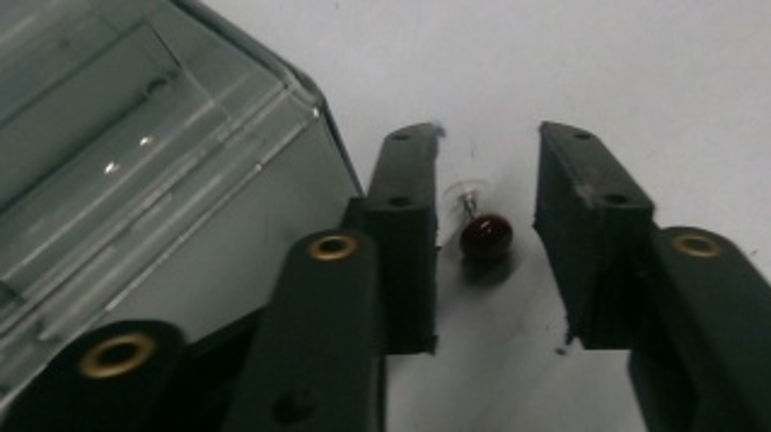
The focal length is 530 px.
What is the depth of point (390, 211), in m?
0.074
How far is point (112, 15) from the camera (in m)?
0.149
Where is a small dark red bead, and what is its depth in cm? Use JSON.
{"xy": [487, 240], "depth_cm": 10.9}
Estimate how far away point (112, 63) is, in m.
0.142
